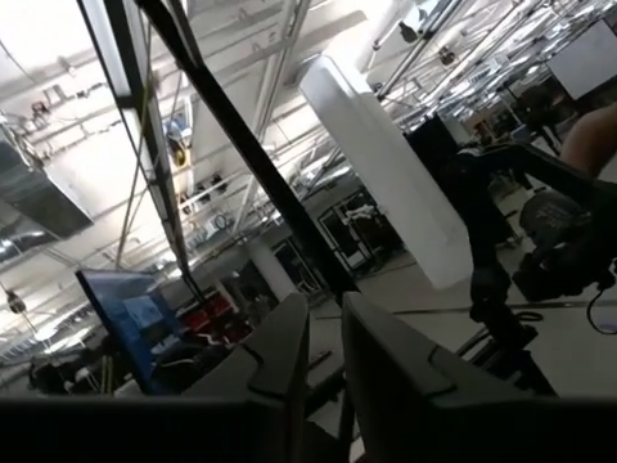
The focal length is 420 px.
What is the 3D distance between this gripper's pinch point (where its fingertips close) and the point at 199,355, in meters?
0.495

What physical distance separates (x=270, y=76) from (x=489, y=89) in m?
2.756

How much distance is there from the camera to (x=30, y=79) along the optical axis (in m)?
2.547

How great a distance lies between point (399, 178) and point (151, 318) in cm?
325.3

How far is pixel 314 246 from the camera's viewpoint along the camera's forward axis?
76.5 centimetres

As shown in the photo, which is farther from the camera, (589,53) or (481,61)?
(481,61)

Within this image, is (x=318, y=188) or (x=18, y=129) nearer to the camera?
(x=18, y=129)

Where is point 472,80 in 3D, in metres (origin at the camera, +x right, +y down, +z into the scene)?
(1.950, -1.804, 5.067)

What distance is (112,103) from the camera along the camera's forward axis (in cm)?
306.5

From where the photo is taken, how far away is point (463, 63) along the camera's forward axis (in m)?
5.015

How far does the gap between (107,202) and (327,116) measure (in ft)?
7.962

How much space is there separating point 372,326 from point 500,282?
32.11 inches

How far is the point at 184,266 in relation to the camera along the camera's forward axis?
16.631ft

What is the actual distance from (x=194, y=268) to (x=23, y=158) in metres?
2.720

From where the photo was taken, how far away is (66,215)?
3.487 meters

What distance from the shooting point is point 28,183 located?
280.1 centimetres

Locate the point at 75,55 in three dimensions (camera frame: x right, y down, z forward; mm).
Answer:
(-1515, -1138, 2616)

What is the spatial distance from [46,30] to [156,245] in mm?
3089

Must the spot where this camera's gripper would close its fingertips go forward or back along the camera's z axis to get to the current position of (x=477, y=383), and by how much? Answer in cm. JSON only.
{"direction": "back", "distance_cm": 4.8}

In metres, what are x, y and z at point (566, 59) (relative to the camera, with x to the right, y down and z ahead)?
(2.643, -1.764, 4.394)

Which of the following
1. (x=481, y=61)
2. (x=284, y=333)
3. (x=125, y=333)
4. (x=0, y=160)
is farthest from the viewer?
(x=481, y=61)

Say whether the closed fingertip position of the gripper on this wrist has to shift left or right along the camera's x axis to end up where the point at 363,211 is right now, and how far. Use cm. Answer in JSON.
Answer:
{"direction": "right", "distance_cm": 68.2}

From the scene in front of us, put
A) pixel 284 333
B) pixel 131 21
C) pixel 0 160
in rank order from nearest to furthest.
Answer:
pixel 284 333 < pixel 131 21 < pixel 0 160

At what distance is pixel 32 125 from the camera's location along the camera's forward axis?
9.060 ft

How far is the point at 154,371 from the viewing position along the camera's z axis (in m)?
0.570

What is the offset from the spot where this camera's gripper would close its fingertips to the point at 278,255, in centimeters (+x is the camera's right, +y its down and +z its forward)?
(-38.6, 27.5, 503.8)
